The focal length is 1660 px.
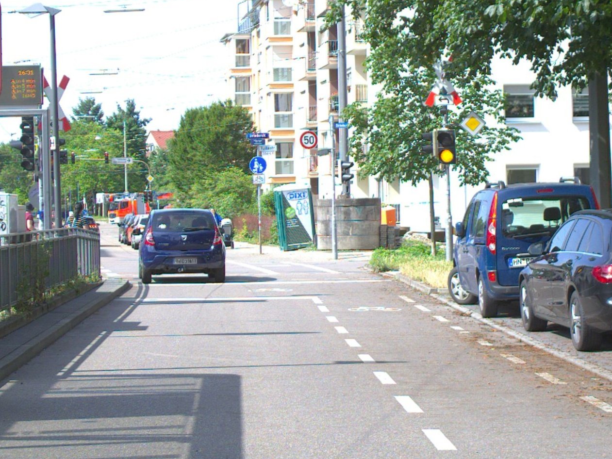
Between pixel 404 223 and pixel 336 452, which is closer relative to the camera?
pixel 336 452

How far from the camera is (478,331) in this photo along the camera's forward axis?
817 inches

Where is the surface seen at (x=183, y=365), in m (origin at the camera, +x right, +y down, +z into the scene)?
(-1.20, 1.33, 16.27)

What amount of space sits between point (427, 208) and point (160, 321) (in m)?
43.2

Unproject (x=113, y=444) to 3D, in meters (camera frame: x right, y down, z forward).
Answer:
(-1.27, 1.40, 10.90)

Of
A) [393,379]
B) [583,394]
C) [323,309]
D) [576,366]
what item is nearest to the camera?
[583,394]

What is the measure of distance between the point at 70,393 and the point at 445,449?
411 cm

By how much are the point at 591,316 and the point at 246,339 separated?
13.8 ft

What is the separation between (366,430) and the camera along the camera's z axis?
11570 millimetres

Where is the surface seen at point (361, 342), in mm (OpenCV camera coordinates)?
(636, 1291, 19097)

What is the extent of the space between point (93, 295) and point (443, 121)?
16.2 m

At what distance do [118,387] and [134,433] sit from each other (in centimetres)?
289

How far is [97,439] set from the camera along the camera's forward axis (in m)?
11.0

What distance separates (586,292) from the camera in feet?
58.1

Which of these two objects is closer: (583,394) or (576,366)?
(583,394)

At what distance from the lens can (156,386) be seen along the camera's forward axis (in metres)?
14.2

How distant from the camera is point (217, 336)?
64.8 ft

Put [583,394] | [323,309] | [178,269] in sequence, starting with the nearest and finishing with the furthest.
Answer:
[583,394] < [323,309] < [178,269]

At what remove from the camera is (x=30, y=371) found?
1544cm

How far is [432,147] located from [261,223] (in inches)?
1506

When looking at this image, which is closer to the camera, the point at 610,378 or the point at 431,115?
the point at 610,378

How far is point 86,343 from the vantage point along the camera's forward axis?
18.7 meters

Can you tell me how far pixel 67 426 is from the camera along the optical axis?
459 inches
